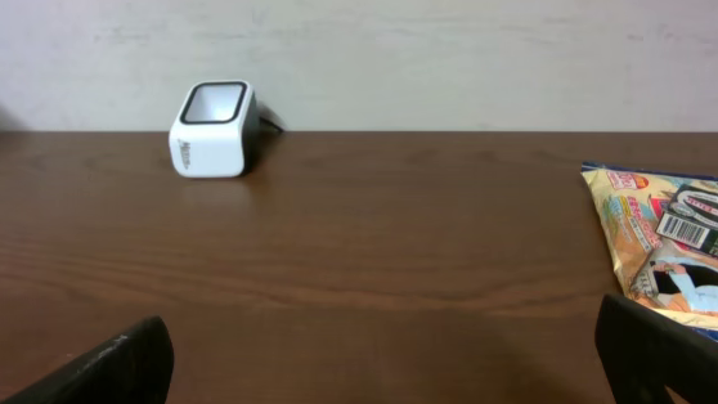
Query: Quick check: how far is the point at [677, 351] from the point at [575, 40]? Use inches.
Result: ~21.6 in
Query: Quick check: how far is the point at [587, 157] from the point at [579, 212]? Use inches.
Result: ~5.3 in
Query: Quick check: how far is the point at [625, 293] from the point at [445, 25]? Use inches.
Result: ~14.8 in
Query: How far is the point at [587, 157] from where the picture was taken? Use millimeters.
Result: 514 mm from the camera.
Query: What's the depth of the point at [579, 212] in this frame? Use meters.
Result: Around 0.417 m.
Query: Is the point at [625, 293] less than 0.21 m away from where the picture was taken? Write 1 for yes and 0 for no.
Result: 0
